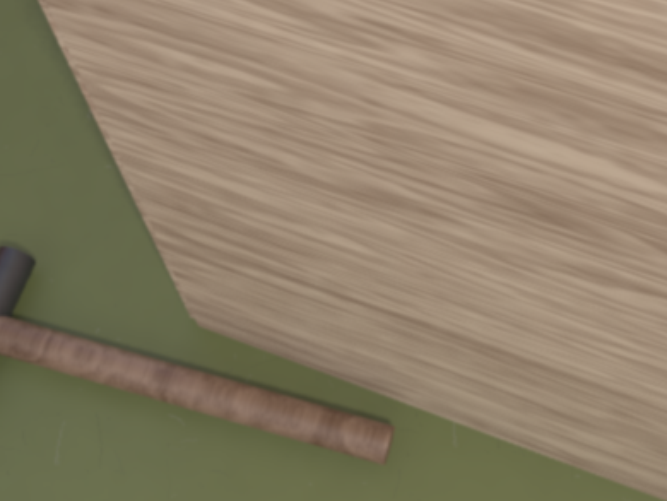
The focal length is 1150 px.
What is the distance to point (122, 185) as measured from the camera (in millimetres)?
831

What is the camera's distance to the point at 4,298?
0.78m

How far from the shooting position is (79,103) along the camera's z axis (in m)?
0.86

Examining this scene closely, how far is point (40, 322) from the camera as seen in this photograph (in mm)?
792

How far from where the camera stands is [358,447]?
28.44 inches

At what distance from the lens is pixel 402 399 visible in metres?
0.75

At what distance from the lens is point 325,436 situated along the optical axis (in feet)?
2.38

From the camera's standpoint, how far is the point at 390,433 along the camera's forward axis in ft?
2.37
